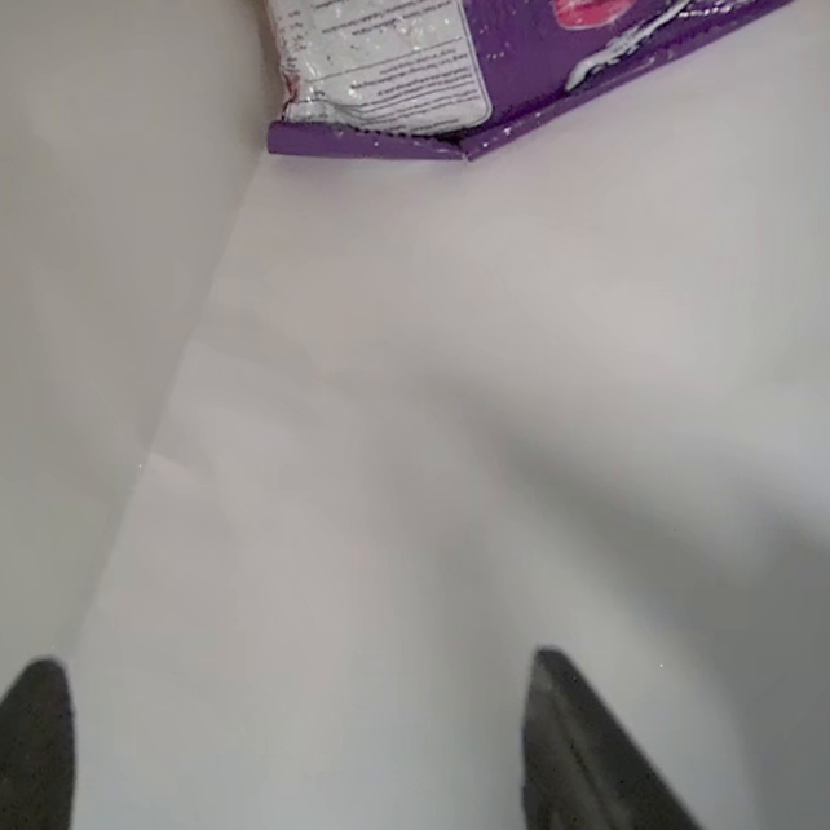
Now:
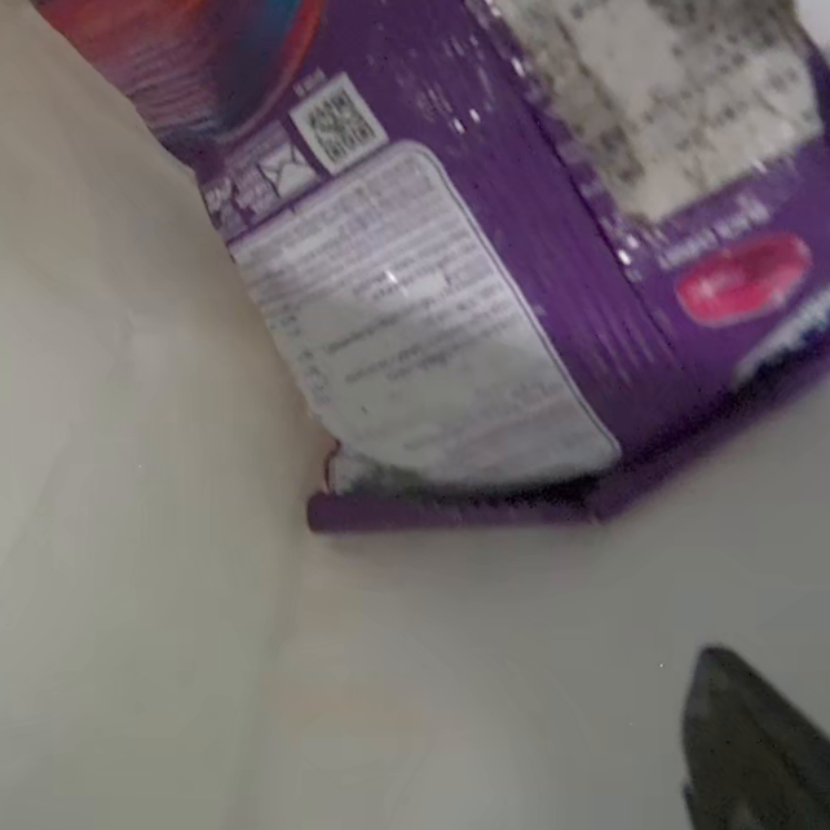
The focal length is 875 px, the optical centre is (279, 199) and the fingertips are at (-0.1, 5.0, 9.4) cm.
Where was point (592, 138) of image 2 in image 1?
out of view
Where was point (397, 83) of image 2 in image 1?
out of view
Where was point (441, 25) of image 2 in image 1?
out of view
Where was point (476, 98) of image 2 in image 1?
out of view
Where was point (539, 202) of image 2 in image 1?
out of view
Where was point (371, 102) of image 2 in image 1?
out of view
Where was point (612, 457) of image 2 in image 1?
[484, 115]
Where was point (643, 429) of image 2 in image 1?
[508, 100]
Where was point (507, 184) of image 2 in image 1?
out of view
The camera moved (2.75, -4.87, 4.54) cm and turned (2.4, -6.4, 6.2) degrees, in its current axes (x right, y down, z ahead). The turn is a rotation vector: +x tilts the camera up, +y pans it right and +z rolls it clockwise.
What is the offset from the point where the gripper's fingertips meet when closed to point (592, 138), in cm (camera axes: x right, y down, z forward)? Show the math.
Match in image 1: out of view, so can't triangulate
Estimated depth ≈ 16.2 cm
Right of the camera = (x - centre x) · depth / focal length = (592 - 279) · 16.2 / 875 = 5.8 cm
Down from the camera = (y - centre y) · depth / focal length = (138 - 199) · 16.2 / 875 = -1.1 cm
From the fingertips = (right, down, depth) - fingertips = (5.8, -1.1, 16.2) - (-0.1, 5.0, 9.4) = (5.9, -6.1, 6.8) cm
Between the fingers? no
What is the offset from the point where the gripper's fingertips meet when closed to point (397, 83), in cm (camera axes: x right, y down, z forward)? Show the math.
Match in image 1: out of view, so can't triangulate
Estimated depth ≈ 16.9 cm
Right of the camera = (x - centre x) · depth / focal length = (397 - 279) · 16.9 / 875 = 2.3 cm
Down from the camera = (y - centre y) · depth / focal length = (83 - 199) · 16.9 / 875 = -2.2 cm
From the fingertips = (right, down, depth) - fingertips = (2.3, -2.2, 16.9) - (-0.1, 5.0, 9.4) = (2.4, -7.2, 7.5) cm
Between the fingers? no
